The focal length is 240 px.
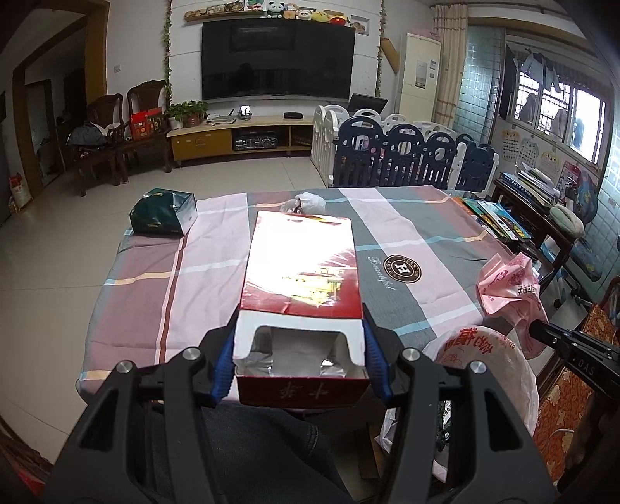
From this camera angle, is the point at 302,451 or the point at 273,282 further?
the point at 302,451

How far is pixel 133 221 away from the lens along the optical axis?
47.6cm

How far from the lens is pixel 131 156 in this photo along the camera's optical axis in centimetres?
207.9

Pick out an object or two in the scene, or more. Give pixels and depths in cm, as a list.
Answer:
- red carton (300, 287): 10.9 cm
- striped tablecloth (426, 240): 52.8 cm
- green foil packet (163, 213): 46.8 cm

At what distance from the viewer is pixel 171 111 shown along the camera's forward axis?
180.7 cm

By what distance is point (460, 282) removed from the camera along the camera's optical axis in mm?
419

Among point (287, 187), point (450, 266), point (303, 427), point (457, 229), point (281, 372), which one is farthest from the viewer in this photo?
point (287, 187)

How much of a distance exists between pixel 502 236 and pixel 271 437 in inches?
29.52

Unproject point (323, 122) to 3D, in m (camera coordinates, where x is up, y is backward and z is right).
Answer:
(1.036, -1.745, 0.193)

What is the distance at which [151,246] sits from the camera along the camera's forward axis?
1.512ft

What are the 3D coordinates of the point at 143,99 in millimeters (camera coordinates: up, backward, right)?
(1682, -1840, -1757)

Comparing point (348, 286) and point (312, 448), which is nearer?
point (348, 286)

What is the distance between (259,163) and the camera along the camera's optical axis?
220.6 cm

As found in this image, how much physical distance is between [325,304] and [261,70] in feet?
8.96

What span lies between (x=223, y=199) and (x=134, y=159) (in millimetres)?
2432

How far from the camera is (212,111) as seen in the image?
86.32 inches

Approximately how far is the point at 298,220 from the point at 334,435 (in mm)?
725

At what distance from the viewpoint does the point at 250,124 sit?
6.678ft
